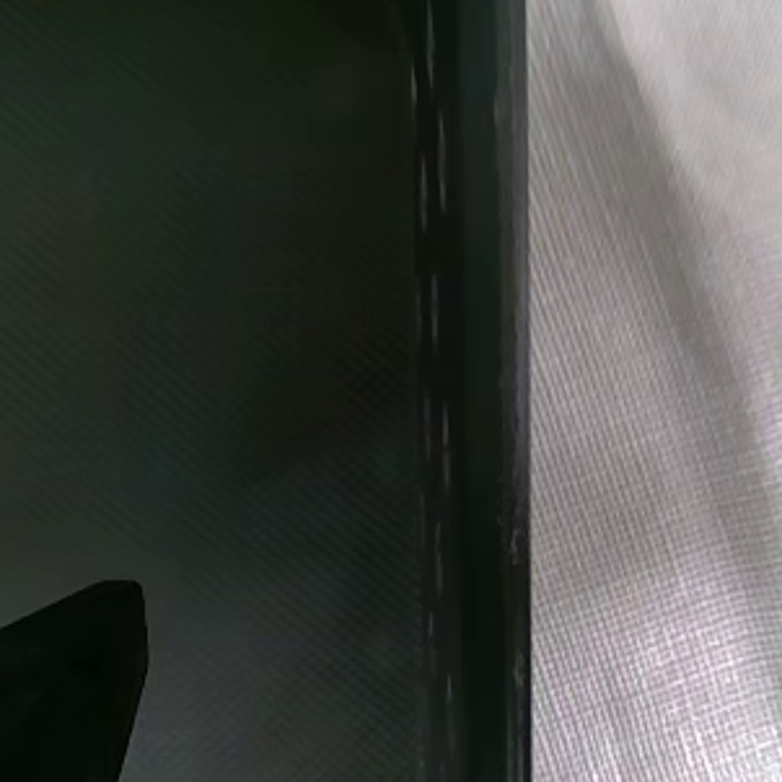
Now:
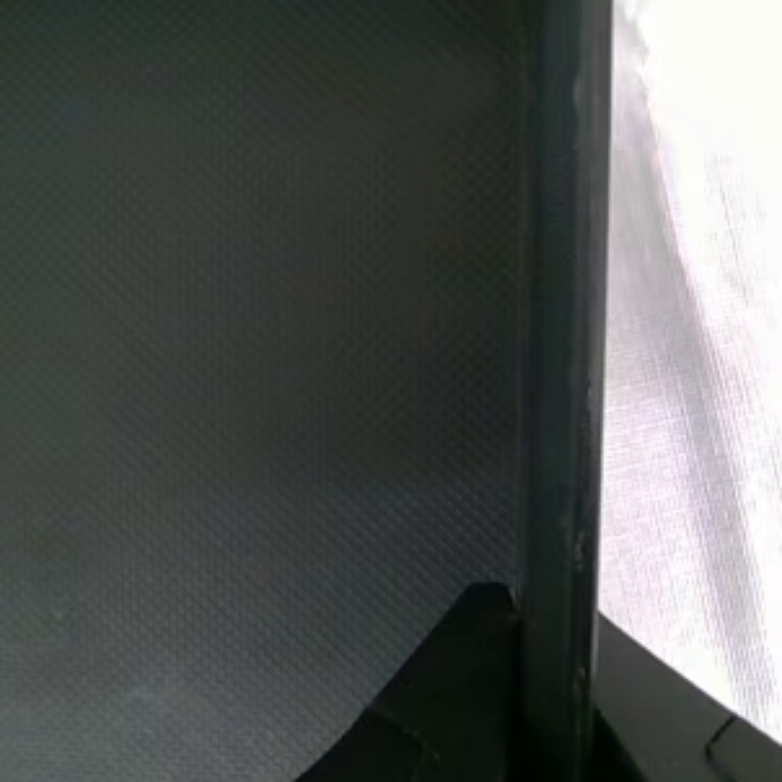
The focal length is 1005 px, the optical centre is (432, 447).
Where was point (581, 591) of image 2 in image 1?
on the gripper
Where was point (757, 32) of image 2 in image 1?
out of view
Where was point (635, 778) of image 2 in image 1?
on the gripper
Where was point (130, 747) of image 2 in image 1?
out of view
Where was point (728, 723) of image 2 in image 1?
on the gripper
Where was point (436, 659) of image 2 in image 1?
on the gripper
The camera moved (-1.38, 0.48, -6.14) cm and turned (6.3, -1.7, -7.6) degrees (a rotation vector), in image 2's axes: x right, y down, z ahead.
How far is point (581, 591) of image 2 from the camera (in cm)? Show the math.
Match in image 1: it moves with the camera, so can't triangulate
Depth ≈ 7.3 cm
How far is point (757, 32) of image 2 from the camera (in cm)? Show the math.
Match in image 1: out of view, so can't triangulate
Depth ≈ 18.7 cm
